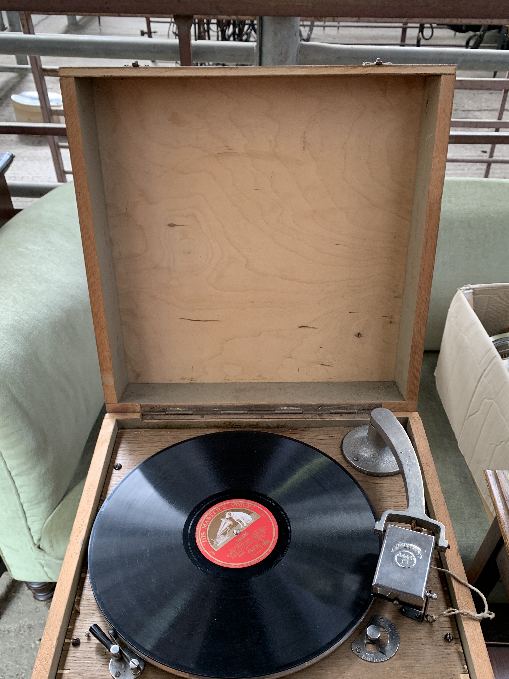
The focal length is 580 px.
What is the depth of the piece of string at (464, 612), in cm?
78.2
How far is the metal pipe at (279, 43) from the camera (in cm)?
149.3
